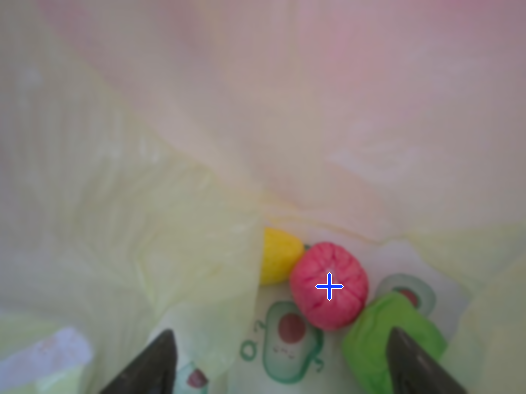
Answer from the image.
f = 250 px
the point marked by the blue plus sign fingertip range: 0.13 m
